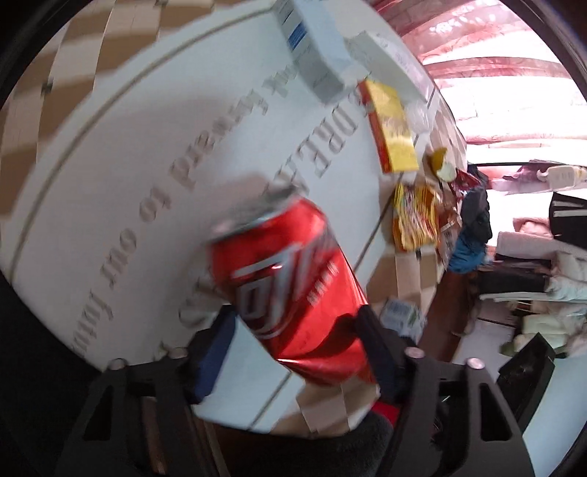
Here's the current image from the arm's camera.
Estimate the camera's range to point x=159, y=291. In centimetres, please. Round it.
Somewhere near 12 centimetres.
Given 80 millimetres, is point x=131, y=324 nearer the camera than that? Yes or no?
No
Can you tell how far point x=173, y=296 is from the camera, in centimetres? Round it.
It's roughly 13 centimetres from the lens.
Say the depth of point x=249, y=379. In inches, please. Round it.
Maybe 6 inches.
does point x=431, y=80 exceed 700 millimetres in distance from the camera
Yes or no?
No
